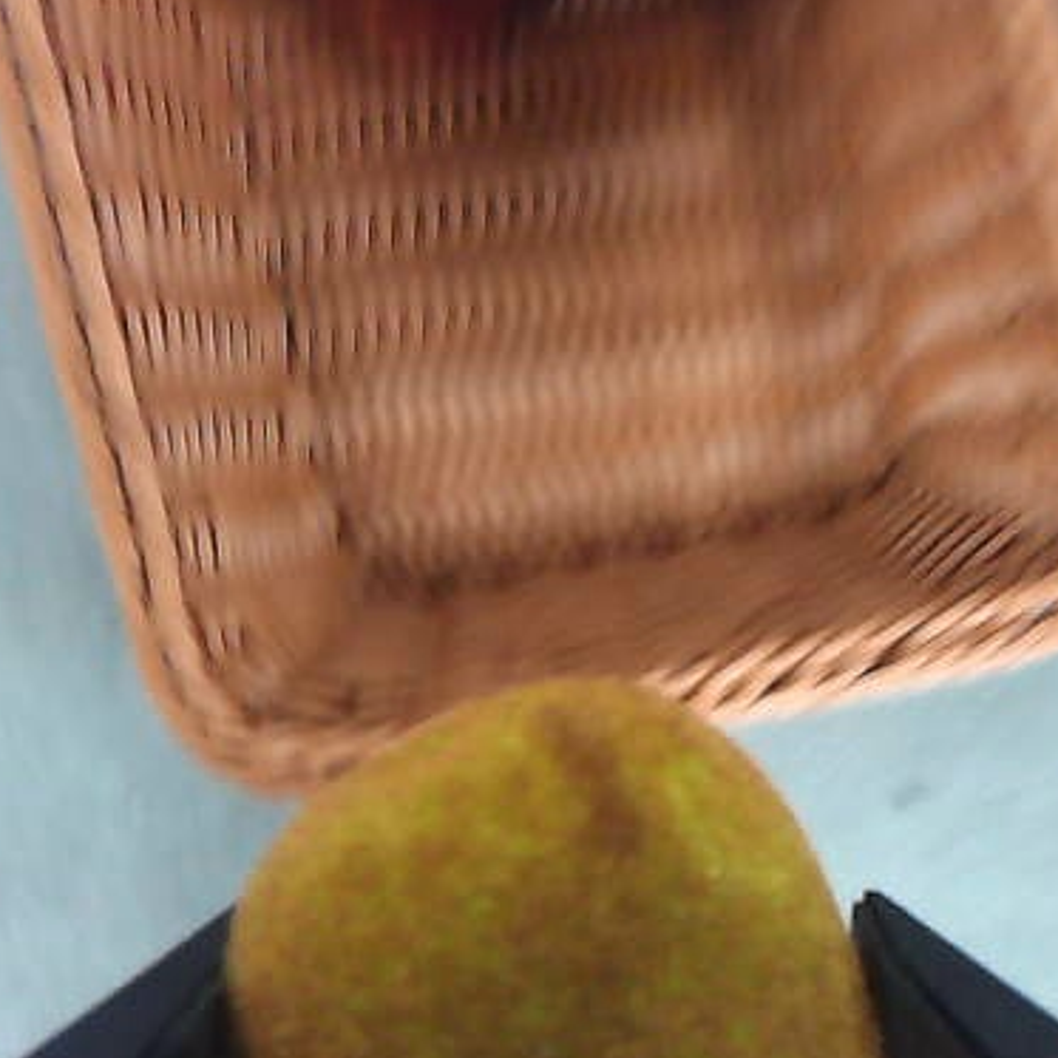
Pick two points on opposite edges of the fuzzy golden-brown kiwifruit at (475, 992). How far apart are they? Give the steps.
Real size ~ 5.2 cm
Endpoints: (231, 992), (863, 992)
Size in pixels = 863 - 231 = 632 px
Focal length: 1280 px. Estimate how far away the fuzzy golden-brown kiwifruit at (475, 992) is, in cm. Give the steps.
Depth = focal length * real size / size in pixels = 1280 * 5.2 / 632 = 10.5 cm
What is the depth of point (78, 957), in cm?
30.8
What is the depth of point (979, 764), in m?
0.31
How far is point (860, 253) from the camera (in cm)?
28.6
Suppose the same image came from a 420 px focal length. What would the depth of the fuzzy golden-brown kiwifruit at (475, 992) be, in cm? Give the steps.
Depth = focal length * real size / size in pixels = 420 * 5.2 / 632 = 3.5 cm
